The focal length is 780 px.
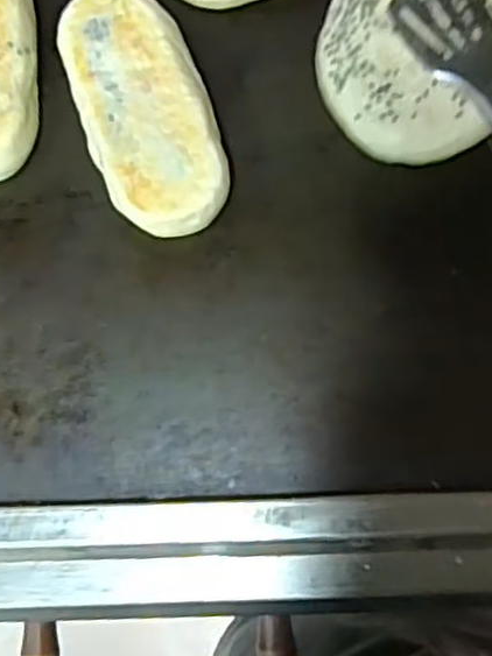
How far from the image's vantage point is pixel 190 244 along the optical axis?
1.459 feet

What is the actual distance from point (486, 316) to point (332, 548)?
15.1 cm

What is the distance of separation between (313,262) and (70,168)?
152mm

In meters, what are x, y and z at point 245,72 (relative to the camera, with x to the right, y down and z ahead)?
(-0.001, -0.147, 0.452)

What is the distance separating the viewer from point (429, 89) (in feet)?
1.35

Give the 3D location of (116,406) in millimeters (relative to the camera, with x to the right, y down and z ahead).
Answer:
(-74, 44, 438)

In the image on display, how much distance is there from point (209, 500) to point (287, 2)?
28.5 centimetres

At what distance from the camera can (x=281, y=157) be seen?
0.45 meters

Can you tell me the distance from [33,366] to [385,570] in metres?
0.23

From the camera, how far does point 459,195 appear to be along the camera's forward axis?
430 millimetres

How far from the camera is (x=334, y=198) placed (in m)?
0.44

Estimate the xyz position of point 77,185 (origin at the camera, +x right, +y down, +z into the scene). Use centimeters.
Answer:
(-9.9, -8.3, 45.4)

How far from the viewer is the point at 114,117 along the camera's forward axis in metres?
0.43

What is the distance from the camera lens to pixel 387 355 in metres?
0.44

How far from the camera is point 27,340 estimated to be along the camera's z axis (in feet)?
1.46

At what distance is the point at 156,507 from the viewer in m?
0.43

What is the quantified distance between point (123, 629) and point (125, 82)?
3.930 ft

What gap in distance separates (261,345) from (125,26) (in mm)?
193
